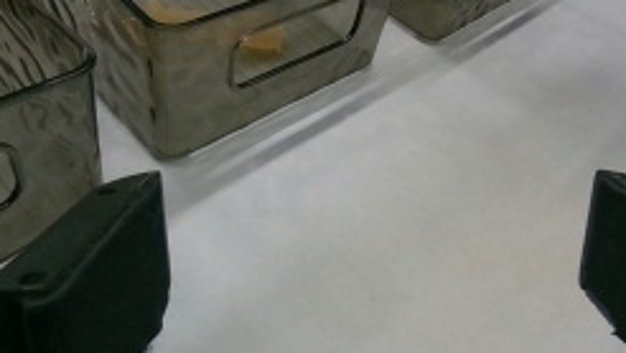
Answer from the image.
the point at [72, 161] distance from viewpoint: 20.4 centimeters.
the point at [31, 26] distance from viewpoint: 20.5 centimeters.
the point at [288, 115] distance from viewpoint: 29.4 centimeters.
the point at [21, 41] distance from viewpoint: 21.9 centimeters.
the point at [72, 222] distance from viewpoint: 7.3 centimeters.
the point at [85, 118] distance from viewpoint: 19.5 centimeters.
